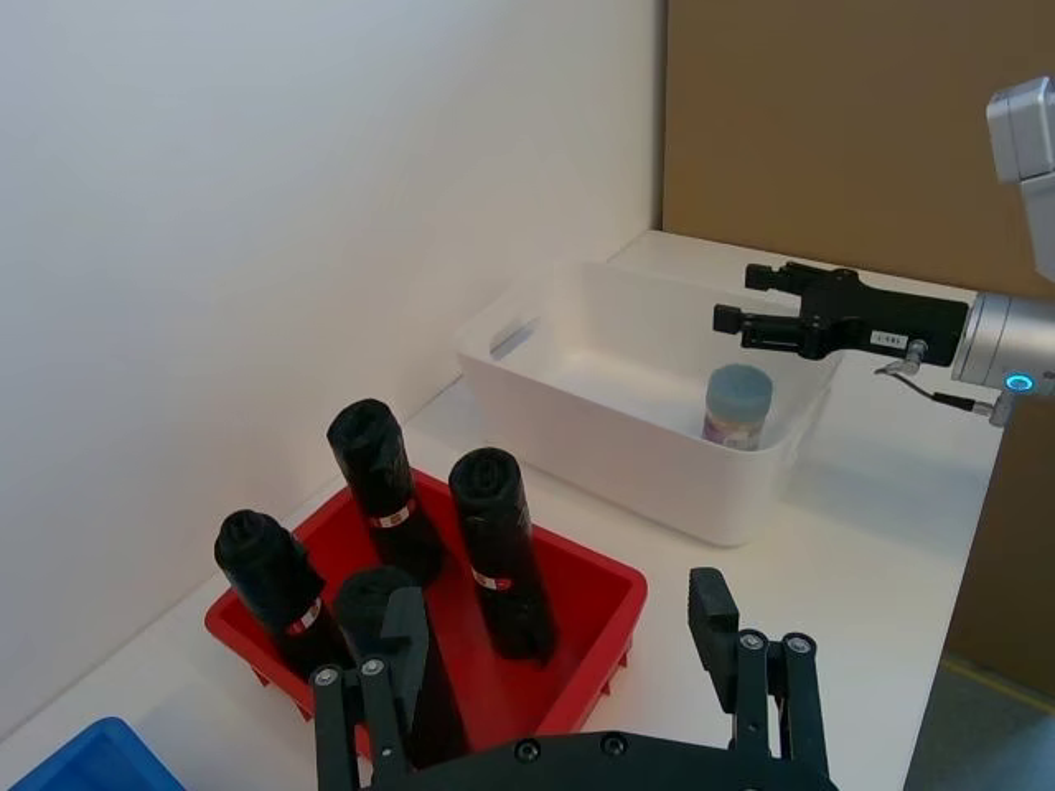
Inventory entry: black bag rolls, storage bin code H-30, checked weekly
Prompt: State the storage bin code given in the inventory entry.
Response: H-30

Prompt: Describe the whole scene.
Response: A white table stands against a white wall, with a red bin holding several black rolls and a white bin holding a small container with a pale blue top. A robot arm with a black gripper reaches in from the right, and another black gripper is visible in the foreground. Part of a blue bin shows at the lower left, and there are brown panels in the background.

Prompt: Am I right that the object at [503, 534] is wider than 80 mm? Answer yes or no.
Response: No

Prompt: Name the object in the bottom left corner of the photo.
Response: Part of a blue plastic bin

